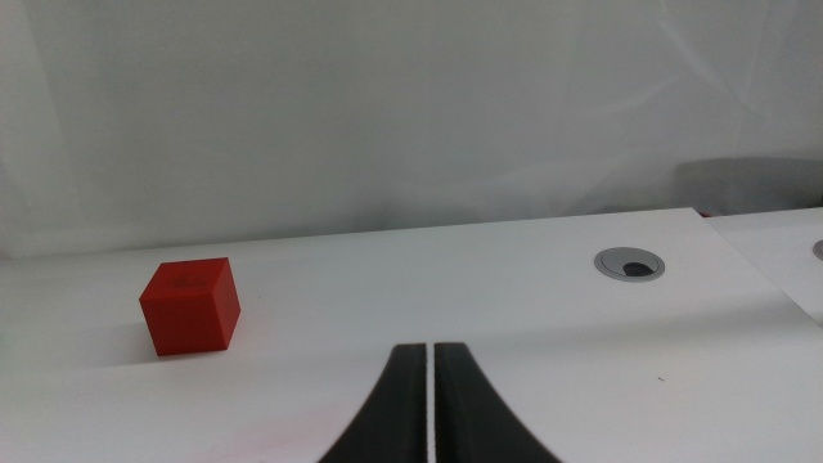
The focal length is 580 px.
**If this image were displayed mirrored, would the red cube at x=190, y=306 show up on the left or right half?**
right

**Suppose I rotate this shot 90° counterclockwise to make it portrait. Will the round grey grommet at x=632, y=265 sit lower or higher in the frame than the red cube at x=190, y=306?**
higher

